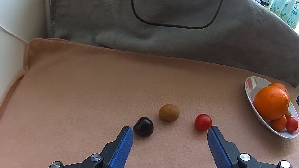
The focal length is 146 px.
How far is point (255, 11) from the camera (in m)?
0.235
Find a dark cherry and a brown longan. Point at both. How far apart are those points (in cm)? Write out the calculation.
Dark cherry: at (143, 126), depth ≈ 17.1 cm
Brown longan: at (169, 112), depth ≈ 19.5 cm
Difference in the image plane ≈ 3.4 cm
Depth difference = 19.5 - 17.1 = 2.4 cm
Straight-line distance = sqrt(difference in the image plane^2 + depth difference^2) = sqrt(3.4^2 + 2.4^2) = 4.2 cm
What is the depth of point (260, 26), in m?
0.254
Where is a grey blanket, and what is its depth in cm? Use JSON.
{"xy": [161, 4], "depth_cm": 21.9}
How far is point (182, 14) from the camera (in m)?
0.240
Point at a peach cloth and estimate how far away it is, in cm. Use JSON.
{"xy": [78, 99], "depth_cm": 18.5}
